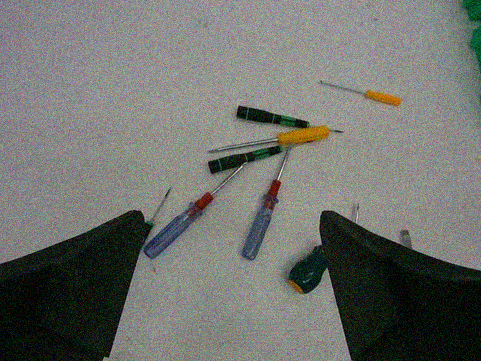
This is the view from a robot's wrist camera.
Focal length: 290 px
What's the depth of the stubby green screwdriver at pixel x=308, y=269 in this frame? 33.4 centimetres.
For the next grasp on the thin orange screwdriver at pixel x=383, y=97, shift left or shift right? Right.
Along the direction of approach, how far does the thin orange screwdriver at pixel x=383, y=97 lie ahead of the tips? 27.0 centimetres.
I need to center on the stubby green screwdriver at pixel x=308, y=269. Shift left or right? Right.
